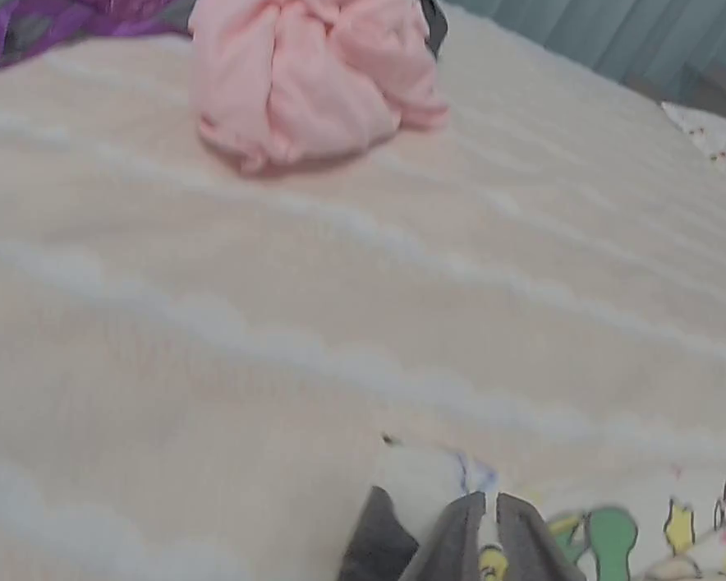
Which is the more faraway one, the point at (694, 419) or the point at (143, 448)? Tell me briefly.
The point at (694, 419) is the farther one.
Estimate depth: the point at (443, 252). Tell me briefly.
20.9 cm from the camera.
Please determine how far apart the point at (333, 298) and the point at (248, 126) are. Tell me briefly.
I'd say 9.3 cm.
